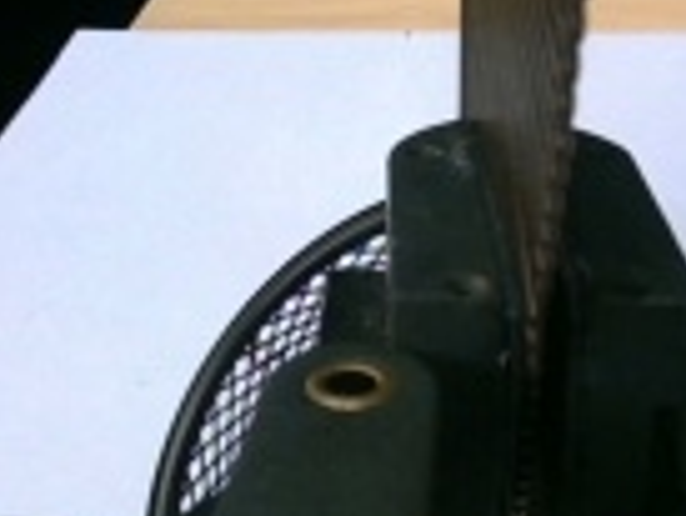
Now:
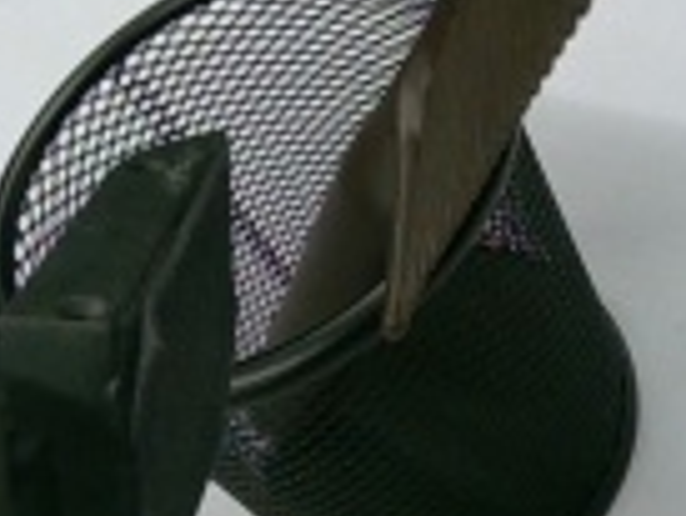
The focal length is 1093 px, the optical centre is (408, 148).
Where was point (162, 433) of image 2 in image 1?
on the gripper
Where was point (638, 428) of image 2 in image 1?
out of view
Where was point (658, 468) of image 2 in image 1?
out of view
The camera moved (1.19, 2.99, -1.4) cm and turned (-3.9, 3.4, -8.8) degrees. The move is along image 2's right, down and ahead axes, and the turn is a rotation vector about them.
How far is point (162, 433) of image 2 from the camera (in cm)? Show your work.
Match in image 1: it moves with the camera, so can't triangulate
Depth ≈ 7.6 cm
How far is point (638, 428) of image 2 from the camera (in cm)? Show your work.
Match in image 1: out of view, so can't triangulate
Depth ≈ 21.9 cm
